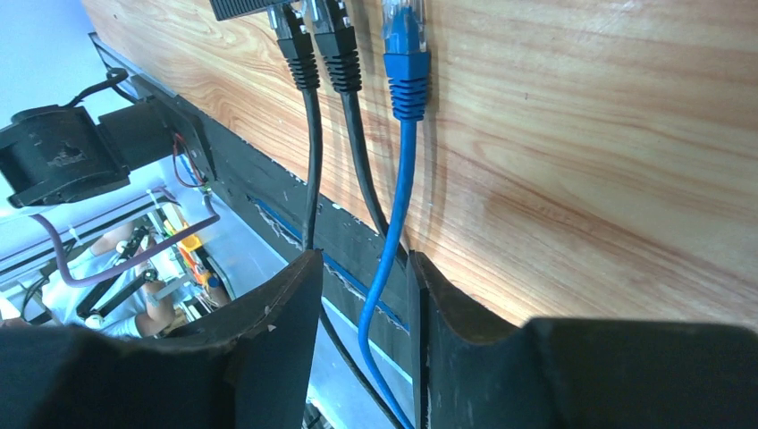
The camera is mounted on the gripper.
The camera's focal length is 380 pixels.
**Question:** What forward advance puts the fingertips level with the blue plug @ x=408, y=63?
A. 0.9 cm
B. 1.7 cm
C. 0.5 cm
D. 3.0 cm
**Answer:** D

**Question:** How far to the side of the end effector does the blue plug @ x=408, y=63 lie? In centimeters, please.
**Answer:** Right: 1.6 cm.

